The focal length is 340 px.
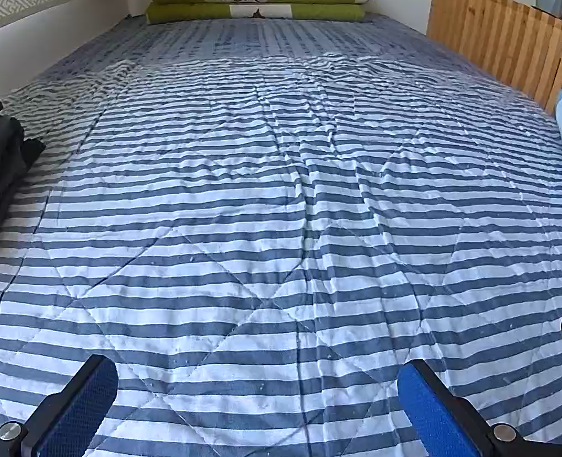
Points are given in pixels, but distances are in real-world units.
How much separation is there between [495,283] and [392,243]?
4.03 inches

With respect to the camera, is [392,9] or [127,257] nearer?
[127,257]

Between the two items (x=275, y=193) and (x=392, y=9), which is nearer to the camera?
(x=275, y=193)

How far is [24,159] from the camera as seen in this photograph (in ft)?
1.126

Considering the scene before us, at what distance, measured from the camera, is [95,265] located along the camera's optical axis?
251 millimetres

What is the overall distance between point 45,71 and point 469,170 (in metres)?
1.092

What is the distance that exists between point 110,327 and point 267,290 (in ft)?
0.388

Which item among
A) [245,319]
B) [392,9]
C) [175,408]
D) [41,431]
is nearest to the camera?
[41,431]

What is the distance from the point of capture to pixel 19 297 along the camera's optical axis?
220mm

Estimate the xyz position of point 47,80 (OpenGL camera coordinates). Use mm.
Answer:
(-622, 423, -701)

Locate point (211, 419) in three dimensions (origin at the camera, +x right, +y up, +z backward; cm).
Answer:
(-4.0, -11.1, -17.3)

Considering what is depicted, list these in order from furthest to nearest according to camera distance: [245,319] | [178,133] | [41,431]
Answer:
[178,133] > [245,319] > [41,431]

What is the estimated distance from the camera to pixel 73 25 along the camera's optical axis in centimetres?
88.9

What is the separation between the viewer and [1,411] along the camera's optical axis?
0.496 ft

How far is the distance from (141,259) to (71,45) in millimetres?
1147

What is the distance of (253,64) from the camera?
629 millimetres

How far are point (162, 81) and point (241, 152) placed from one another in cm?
31.8

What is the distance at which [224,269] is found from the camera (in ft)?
0.836

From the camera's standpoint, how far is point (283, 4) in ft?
3.663

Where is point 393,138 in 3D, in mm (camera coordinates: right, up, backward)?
(144, 117, -409)

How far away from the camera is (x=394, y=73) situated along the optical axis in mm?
628

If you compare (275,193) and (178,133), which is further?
(178,133)

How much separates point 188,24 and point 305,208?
1.149 meters
